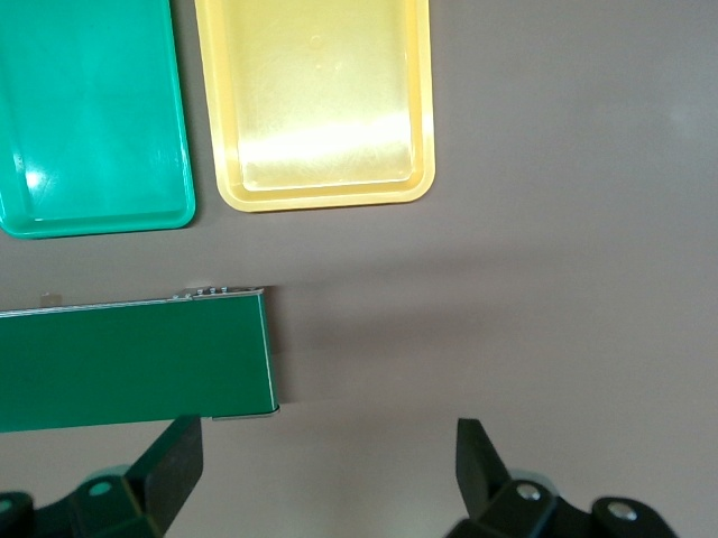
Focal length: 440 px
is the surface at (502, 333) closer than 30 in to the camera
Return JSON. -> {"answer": true}
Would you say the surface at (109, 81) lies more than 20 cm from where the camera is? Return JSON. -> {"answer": true}
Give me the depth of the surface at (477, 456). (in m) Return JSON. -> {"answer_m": 0.121}
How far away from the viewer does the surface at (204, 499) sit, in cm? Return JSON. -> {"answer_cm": 63.3}
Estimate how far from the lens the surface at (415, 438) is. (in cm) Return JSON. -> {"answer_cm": 61.2}
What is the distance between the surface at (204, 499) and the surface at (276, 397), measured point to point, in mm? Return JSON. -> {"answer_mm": 234}
